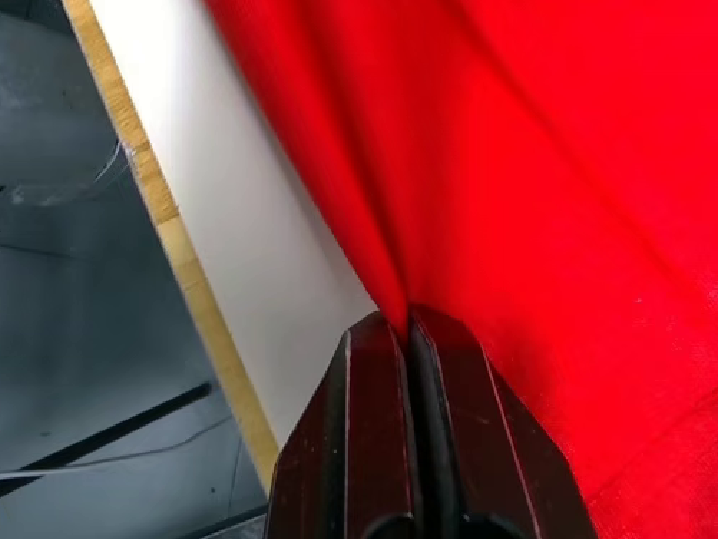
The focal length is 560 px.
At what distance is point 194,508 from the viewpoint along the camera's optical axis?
83.9 cm

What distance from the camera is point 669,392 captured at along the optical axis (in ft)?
0.320

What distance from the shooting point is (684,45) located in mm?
114

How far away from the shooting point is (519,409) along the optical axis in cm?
6.7

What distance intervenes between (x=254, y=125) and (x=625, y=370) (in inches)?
3.17

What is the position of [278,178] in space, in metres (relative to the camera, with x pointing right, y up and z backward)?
(-0.015, 0.017, -0.103)

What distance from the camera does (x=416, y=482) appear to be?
0.196ft

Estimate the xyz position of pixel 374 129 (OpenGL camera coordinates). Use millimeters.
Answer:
(3, 25, -100)

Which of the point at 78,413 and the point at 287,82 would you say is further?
the point at 78,413

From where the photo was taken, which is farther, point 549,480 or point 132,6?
point 132,6

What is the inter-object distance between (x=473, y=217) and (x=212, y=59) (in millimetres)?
60

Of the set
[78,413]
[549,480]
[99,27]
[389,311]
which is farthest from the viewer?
[78,413]

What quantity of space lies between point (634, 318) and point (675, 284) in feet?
0.036

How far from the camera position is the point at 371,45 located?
10.2cm

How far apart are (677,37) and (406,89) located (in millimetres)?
61

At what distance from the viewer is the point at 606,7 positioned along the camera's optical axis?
0.113m

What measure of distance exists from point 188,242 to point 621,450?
0.282ft

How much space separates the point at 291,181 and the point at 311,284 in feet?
0.062

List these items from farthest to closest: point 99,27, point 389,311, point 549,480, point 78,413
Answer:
point 78,413, point 99,27, point 389,311, point 549,480

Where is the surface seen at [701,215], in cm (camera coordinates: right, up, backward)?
(6.6, 1.0, -10.5)

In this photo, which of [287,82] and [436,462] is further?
[287,82]

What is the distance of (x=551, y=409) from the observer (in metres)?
0.095

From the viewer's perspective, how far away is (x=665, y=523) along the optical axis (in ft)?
0.304
